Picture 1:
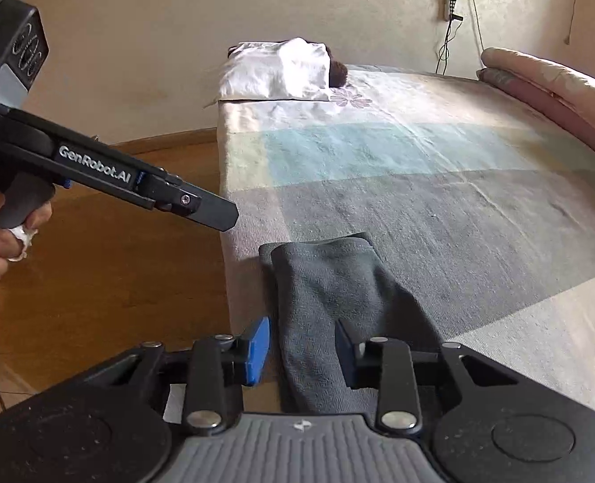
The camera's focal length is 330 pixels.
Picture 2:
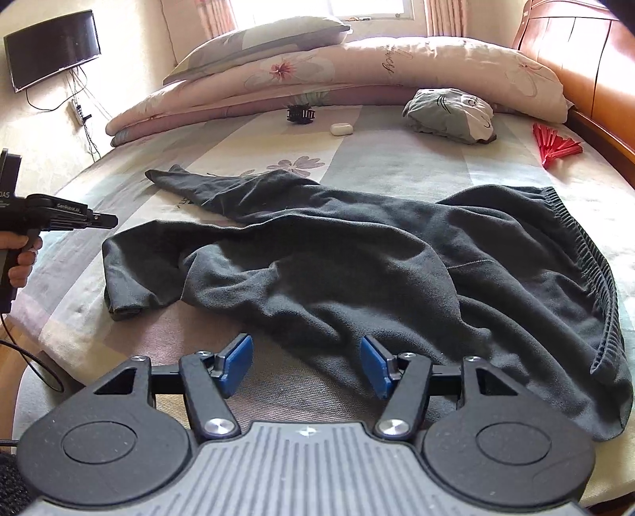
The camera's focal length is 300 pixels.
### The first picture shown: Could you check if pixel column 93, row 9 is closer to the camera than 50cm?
No.

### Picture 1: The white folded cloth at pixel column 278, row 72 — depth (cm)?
63.7

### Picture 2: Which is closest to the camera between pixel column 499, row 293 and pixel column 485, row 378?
pixel column 485, row 378

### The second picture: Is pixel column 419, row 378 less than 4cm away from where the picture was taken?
No.

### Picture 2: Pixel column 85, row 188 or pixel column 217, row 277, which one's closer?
pixel column 217, row 277

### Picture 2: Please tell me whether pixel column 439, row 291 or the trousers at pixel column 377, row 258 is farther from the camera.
trousers at pixel column 377, row 258

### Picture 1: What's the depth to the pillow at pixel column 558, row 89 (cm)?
67.9

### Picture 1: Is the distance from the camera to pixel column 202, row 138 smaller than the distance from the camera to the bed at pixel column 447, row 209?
No.

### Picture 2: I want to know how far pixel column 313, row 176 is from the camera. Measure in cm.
48.0

